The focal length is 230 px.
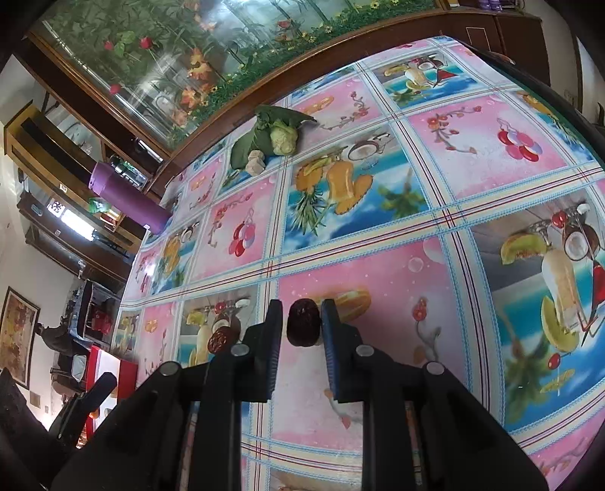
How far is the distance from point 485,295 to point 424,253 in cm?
4.8

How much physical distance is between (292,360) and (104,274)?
4.192 metres

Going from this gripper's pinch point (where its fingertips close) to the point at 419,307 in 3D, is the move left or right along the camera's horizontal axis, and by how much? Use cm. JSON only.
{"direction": "right", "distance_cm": 6.6}

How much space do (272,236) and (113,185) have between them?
0.403 m

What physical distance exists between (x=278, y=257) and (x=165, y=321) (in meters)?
0.194

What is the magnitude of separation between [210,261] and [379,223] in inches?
7.65

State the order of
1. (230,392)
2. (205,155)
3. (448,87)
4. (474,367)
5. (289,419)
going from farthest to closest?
(205,155)
(448,87)
(289,419)
(474,367)
(230,392)

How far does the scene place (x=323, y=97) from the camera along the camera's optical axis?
0.986ft

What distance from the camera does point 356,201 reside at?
0.594ft

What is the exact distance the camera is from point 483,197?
11.9 centimetres

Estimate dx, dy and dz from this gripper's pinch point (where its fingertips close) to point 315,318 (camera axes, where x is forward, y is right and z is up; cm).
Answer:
(-1.0, 0.7, 0.0)

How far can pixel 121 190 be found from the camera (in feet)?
1.212

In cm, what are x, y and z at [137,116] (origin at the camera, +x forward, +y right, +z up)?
(100.5, -101.4, 82.4)

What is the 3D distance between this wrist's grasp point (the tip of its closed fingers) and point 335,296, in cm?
3.1

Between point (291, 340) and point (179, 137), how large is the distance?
1.475m

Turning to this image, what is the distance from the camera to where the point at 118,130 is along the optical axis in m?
1.062

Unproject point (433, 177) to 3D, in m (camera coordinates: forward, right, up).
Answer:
(0.150, 0.101, 0.054)

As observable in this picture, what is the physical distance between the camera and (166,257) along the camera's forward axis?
35.8cm

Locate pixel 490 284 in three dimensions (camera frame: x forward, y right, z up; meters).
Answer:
(0.096, 0.106, -0.020)

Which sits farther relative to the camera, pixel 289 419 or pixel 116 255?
pixel 116 255

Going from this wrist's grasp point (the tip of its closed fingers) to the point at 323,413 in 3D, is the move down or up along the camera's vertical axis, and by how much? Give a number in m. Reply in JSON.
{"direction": "down", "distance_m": 0.062}

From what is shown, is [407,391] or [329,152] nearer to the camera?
[407,391]

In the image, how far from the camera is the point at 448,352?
9.5 centimetres

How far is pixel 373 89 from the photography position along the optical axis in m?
0.252

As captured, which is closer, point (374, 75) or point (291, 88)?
point (374, 75)

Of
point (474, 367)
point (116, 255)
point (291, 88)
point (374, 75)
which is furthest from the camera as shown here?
point (116, 255)

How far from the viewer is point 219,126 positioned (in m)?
1.069
